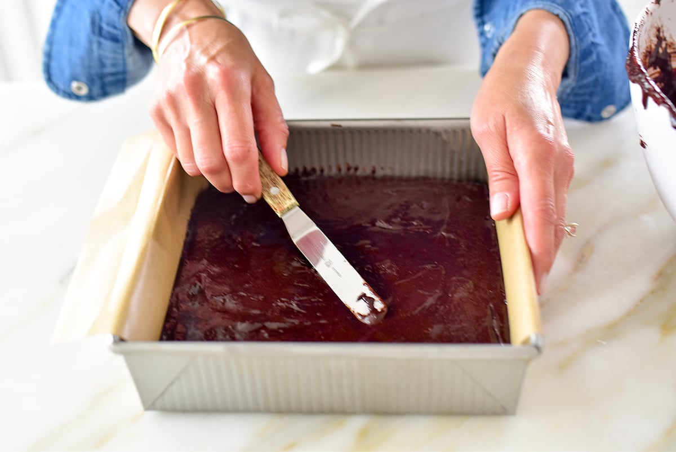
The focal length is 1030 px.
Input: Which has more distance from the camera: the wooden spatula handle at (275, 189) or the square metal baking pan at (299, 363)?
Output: The wooden spatula handle
